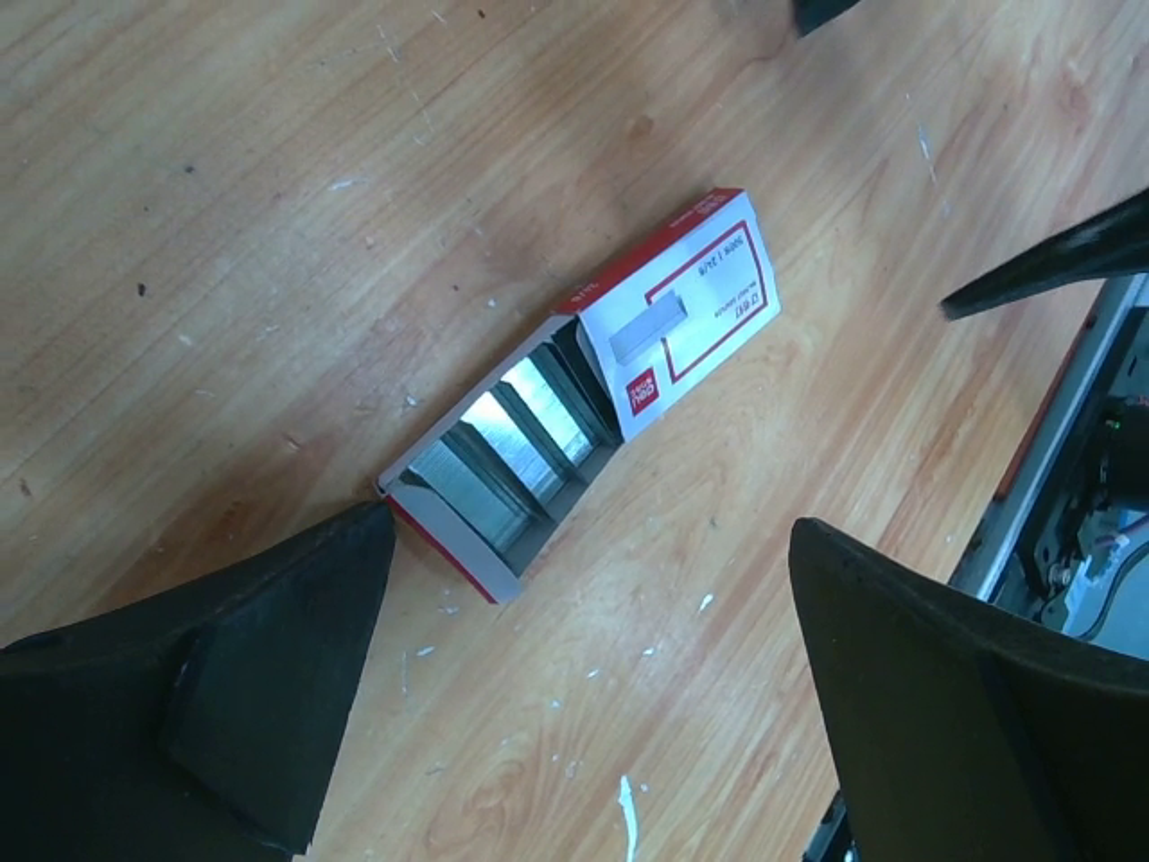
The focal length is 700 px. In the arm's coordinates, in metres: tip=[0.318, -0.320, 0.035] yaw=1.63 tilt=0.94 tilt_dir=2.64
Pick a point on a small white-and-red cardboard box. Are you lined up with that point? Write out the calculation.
Small white-and-red cardboard box: at (489, 483)
Spot straight below the gripper: (525, 504)
Error right in the image ≈ -0.009 m
Error up in the image ≈ 0.006 m
Image right, in the arm's axes = (cos(yaw), sin(yaw)) = (cos(1.63), sin(1.63)) = (-0.059, 0.998)
Image up, in the arm's axes = (-sin(yaw), cos(yaw)) = (-0.998, -0.059)
Move = error right × image right + error up × image up = -0.009 × (-0.059, 0.998) + 0.006 × (-0.998, -0.059) = (-0.005, -0.009) m
New position = tip + move = (0.318, -0.320) + (-0.005, -0.009) = (0.313, -0.329) m
Distance to move = √((-0.005)² + (-0.009)²) = 0.010 m
Lined up (within 0.02 m)? 0.010 < 0.02, so yes
